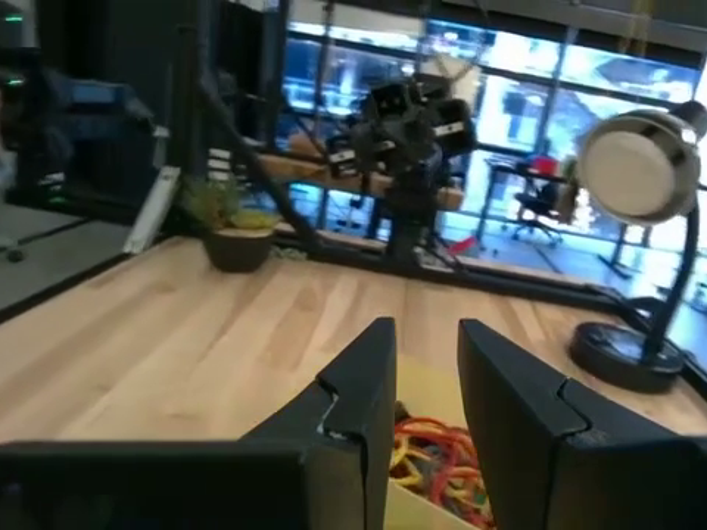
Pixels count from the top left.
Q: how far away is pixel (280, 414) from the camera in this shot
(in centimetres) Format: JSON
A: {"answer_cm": 6.5}
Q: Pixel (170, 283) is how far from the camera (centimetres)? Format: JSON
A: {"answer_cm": 60.8}
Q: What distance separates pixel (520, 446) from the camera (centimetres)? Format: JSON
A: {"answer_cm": 7.3}
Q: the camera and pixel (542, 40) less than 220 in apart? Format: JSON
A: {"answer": true}
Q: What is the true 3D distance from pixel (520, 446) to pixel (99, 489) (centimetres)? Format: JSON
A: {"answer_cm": 5.9}
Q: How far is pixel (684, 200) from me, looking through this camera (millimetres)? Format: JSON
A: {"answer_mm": 447}
